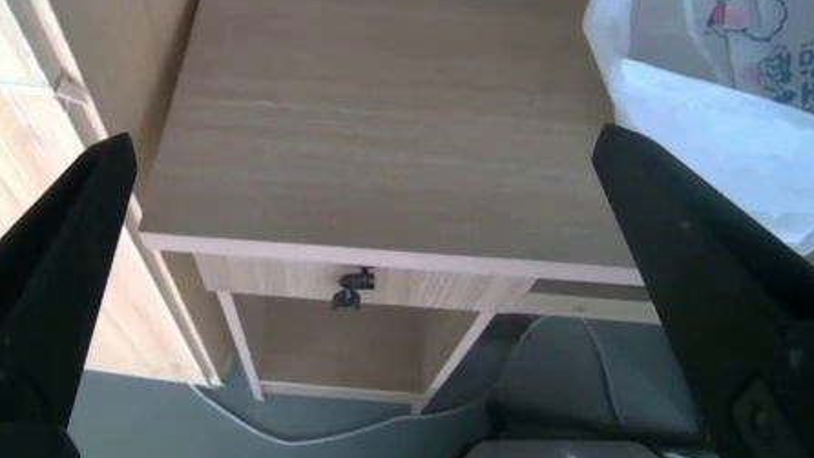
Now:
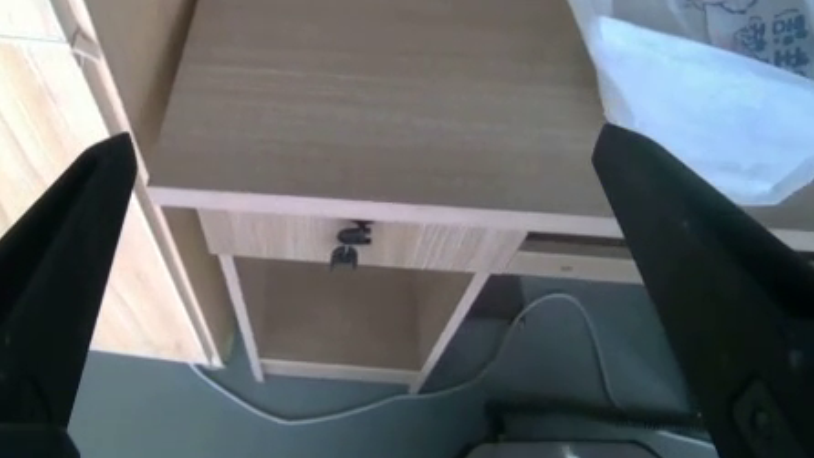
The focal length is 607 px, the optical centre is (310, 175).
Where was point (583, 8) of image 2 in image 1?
[601, 44]
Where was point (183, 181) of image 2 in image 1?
[177, 227]
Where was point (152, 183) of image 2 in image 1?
[144, 226]
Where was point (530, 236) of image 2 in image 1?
[539, 282]
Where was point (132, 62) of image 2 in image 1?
[123, 93]
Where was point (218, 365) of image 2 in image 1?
[217, 385]
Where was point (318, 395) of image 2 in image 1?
[319, 415]
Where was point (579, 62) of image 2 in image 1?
[594, 94]
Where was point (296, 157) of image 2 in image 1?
[296, 200]
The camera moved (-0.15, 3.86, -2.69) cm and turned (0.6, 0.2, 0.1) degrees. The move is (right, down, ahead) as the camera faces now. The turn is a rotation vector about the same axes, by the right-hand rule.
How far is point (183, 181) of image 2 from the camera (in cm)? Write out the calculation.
In image 1: (177, 227)
Lens distortion: small
Corrected for the turn = (177, 227) rotated by (-0.6, -0.2, -0.1) degrees = (175, 234)
Shift in y = 234 - 181 = 53 px
Pixels from centre = 234 - 175 = 59 px
Depth = (focal length × move down - pixels from centre × move ahead) / shift = (607 × 3.86 - 59 × (-2.69)) / 53 = (2343.02 - (-158.71)) / 53 = 2501.73 / 53 = 47.2 cm
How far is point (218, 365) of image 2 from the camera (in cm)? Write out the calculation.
In image 1: (217, 385)
Lens distortion: small
Corrected for the turn = (217, 385) rotated by (-0.6, -0.2, -0.1) degrees = (215, 392)
Shift in y = 392 - 365 = 27 px
Pixels from centre = 392 - 175 = 217 px
Depth = (focal length × move down - pixels from centre × move ahead) / shift = (607 × 3.86 - 217 × (-2.69)) / 27 = (2343.02 - (-583.73)) / 27 = 2926.75 / 27 = 108.4 cm
